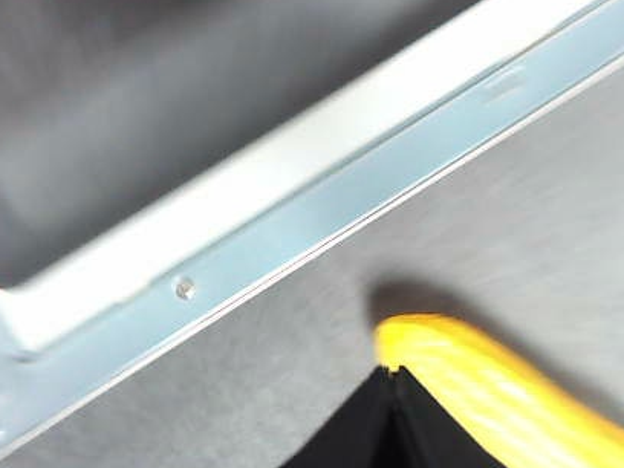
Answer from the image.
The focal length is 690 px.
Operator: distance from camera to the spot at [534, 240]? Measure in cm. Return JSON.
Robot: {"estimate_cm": 27}
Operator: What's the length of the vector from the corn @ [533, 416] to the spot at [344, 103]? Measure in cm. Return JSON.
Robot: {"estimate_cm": 13}
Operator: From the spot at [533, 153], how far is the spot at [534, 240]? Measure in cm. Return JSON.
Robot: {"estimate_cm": 3}
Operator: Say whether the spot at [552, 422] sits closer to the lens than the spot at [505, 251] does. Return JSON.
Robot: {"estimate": true}
